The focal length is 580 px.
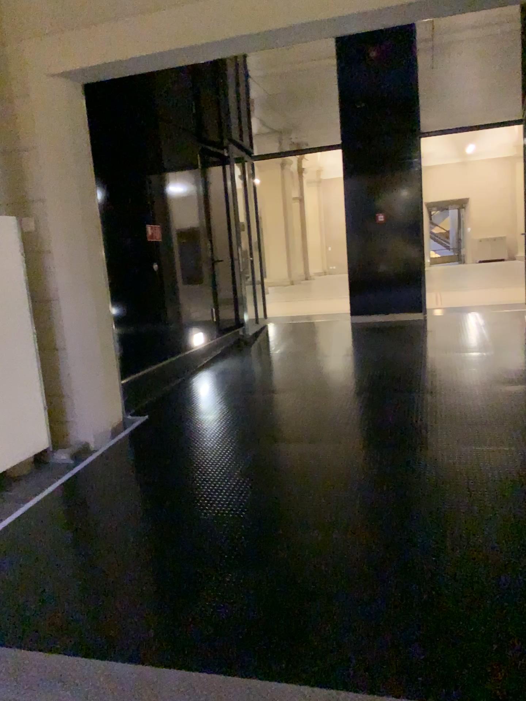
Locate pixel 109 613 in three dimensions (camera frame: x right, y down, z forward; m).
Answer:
(-0.65, 1.16, 2.49)

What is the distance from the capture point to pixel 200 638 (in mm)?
2270

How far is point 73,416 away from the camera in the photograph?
479cm

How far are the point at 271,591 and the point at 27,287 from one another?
10.2 ft

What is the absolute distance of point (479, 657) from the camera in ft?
6.63

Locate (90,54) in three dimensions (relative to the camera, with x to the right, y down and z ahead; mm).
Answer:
(-1271, -2137, 4324)

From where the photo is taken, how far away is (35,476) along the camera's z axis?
13.4 ft

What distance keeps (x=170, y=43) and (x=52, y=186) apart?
54.8 inches

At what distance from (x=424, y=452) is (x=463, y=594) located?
1.37m

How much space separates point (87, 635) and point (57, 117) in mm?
3741

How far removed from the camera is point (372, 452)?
3764mm

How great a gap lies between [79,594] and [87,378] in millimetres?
2488

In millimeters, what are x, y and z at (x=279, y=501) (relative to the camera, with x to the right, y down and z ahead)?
(100, 900, 3312)

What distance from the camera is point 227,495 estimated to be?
3.44 m

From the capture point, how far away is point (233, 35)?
13.3 feet

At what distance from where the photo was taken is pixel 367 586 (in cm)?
250

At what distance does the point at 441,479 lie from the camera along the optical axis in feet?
11.0

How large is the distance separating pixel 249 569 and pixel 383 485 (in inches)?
40.9
